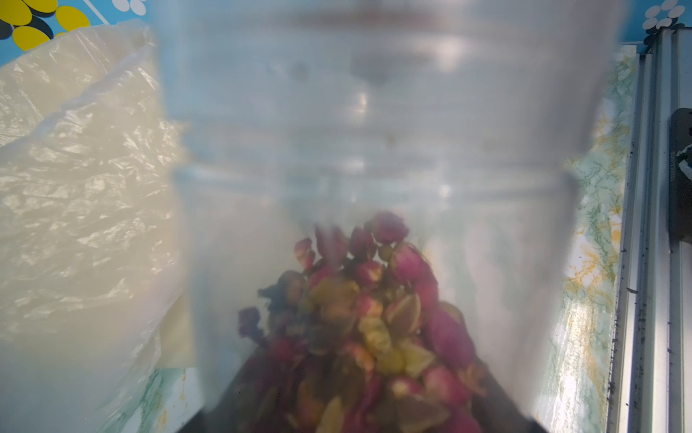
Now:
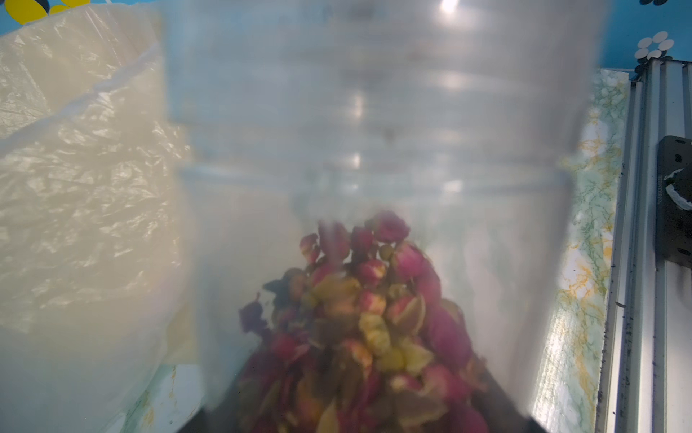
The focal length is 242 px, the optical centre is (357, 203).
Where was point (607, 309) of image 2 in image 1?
[618, 295]
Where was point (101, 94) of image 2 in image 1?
[68, 112]
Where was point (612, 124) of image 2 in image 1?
[619, 101]
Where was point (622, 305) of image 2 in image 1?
[634, 291]
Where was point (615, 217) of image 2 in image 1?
[623, 198]
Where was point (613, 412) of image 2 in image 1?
[626, 404]
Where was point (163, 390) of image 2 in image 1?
[174, 392]
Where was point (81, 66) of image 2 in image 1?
[76, 88]
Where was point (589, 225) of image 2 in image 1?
[595, 209]
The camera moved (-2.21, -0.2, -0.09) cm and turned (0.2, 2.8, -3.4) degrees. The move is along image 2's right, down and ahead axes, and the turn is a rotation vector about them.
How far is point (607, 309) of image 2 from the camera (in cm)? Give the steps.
Same point in image 1: (618, 295)
Lens distortion: small
With the camera's turn undone = (618, 295) rotated by (-0.2, -2.8, 3.4) degrees = (588, 306)
Shift in x = 588 - 607 = -19 px
Pixels from centre = 588 - 357 = 231 px
Depth = (focal length * move right - pixels from centre * move ahead) / shift = (242 * (-2.21) - 231 * (-0.09)) / (-19) = (-534.82 - (-20.79)) / (-19) = -514.03 / (-19) = 27.1 cm
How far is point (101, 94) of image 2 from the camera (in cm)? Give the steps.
Same point in image 1: (68, 112)
Lens distortion: small, but non-square pixels can throw off triangulation
Depth ~ 10.1 cm
